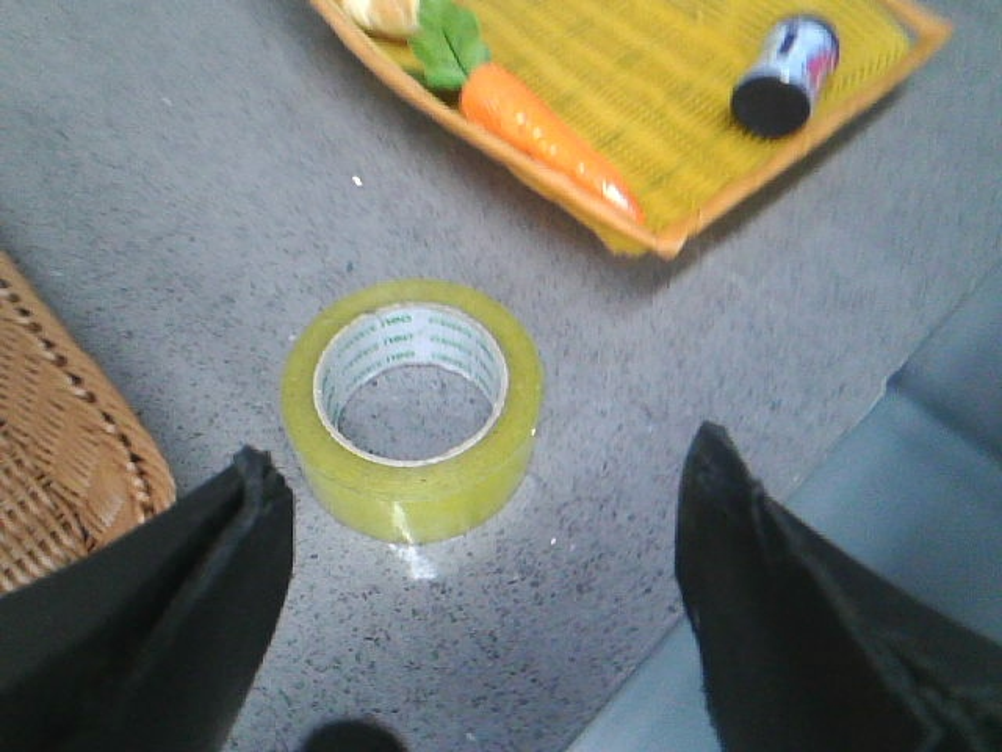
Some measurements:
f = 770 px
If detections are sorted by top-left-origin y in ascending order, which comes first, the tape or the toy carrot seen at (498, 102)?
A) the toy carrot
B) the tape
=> A) the toy carrot
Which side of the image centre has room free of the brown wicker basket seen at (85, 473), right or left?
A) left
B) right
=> B) right
